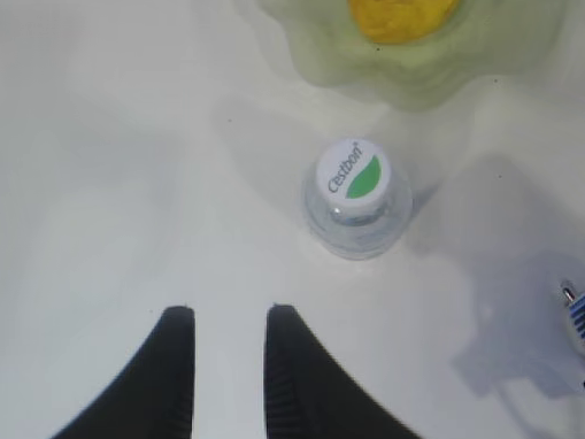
Distance from the claw tips to the bottle at (359, 199) is estimated at 13.7 centimeters.
